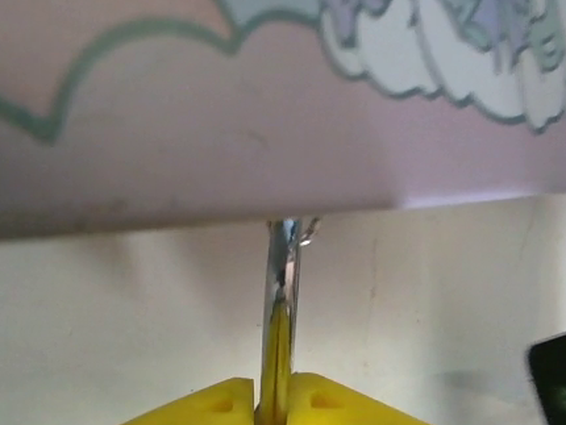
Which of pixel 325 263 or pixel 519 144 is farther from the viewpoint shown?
pixel 325 263

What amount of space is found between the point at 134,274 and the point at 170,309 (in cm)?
1.3

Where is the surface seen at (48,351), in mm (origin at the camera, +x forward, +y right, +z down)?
(95, -44, 26)

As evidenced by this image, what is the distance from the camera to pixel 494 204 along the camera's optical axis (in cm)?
23.8

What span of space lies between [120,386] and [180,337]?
0.02 meters

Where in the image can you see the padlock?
(279,316)

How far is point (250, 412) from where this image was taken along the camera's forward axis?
2.98 inches

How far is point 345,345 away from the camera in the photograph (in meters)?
0.16

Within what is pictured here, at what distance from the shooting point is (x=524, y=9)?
2.57 inches

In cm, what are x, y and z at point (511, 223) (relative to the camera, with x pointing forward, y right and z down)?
(25.3, 11.0, 0.5)

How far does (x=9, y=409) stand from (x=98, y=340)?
19 millimetres

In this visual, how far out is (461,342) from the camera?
0.713ft

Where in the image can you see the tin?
(170,54)

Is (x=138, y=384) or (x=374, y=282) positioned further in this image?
(x=374, y=282)

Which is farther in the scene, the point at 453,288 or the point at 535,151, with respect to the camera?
the point at 453,288

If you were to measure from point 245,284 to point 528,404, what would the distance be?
0.708ft

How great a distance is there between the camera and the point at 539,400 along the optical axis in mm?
189

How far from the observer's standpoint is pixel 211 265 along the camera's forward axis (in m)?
0.12

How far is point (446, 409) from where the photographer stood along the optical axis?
0.686 ft
